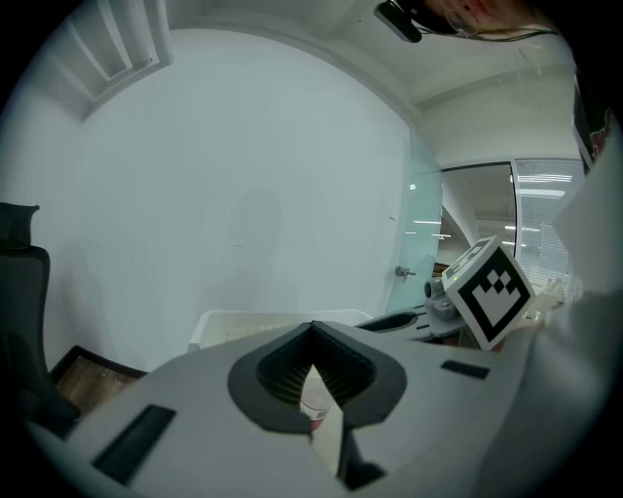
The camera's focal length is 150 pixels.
From this vantage point, how far off is point [298, 176] in metres? Tell me briefly.
Somewhere near 0.733m.
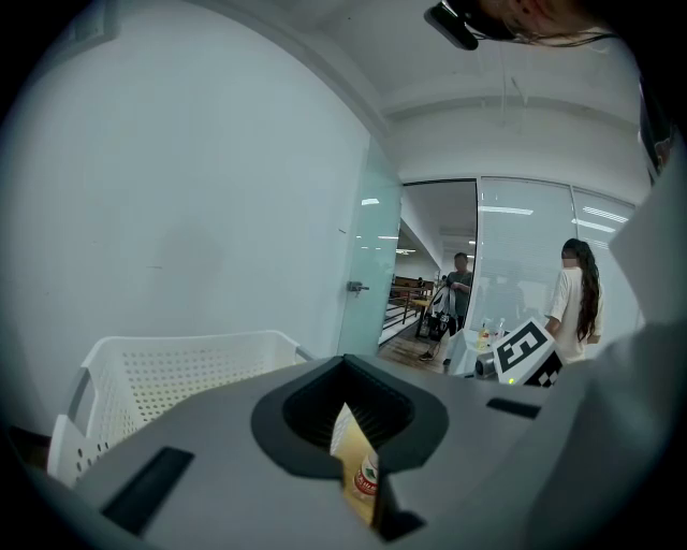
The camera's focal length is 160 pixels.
From this vantage point, how far off is point [259, 303] in metres? Tell me briefly.
Somewhere near 0.799m.
